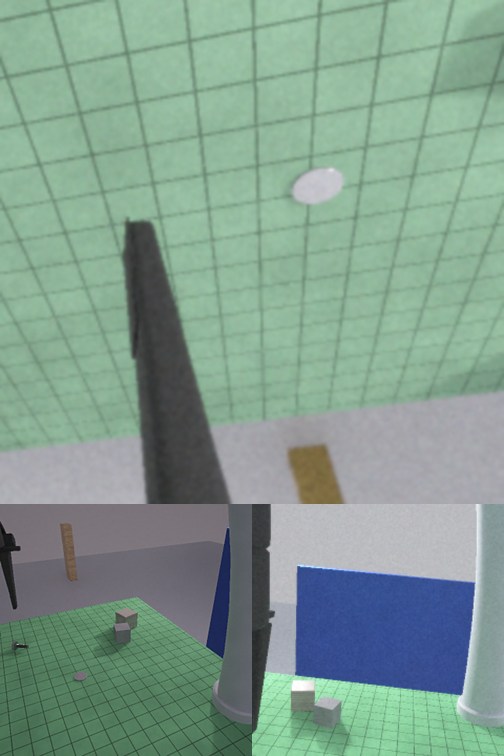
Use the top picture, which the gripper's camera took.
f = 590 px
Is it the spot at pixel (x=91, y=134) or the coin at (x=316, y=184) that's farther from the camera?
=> The coin at (x=316, y=184) is the more distant one.
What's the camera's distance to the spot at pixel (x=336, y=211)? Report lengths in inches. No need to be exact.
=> About 13 in.
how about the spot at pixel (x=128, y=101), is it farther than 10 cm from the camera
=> yes
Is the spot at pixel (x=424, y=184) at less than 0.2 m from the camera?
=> no
